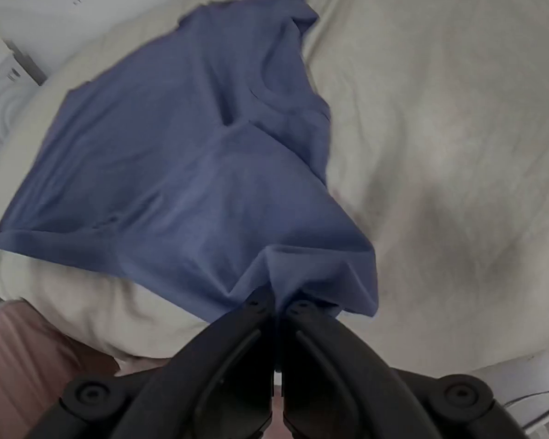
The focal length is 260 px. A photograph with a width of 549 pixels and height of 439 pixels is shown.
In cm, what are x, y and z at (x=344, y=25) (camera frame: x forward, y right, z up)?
(24.5, 8.5, 22.8)

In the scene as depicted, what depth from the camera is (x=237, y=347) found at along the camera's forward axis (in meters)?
0.072

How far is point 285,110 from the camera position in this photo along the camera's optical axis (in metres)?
0.214

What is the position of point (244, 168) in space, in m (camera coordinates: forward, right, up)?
(0.198, -0.023, 0.039)

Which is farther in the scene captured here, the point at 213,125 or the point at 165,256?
the point at 213,125

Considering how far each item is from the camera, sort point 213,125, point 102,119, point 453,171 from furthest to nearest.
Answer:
point 102,119 > point 213,125 > point 453,171

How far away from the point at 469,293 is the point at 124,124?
414 millimetres

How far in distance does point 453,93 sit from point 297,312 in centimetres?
20.1

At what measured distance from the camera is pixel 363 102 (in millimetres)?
195

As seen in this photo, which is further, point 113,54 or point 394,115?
point 113,54

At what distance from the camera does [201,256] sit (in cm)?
18.5

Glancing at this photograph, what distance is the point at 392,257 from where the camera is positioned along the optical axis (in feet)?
0.480

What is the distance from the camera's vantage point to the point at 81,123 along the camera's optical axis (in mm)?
370

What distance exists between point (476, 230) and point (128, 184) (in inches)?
12.27

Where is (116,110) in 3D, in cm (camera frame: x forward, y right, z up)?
(34.0, -25.3, 16.1)

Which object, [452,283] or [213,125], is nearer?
[452,283]

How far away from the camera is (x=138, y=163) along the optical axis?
262 mm

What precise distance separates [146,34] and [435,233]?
2.401 feet

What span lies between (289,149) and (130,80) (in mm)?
361

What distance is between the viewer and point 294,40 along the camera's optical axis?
0.816 feet

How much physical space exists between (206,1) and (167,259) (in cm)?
63.5

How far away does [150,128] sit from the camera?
280mm

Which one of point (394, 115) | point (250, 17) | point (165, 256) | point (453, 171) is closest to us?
point (453, 171)
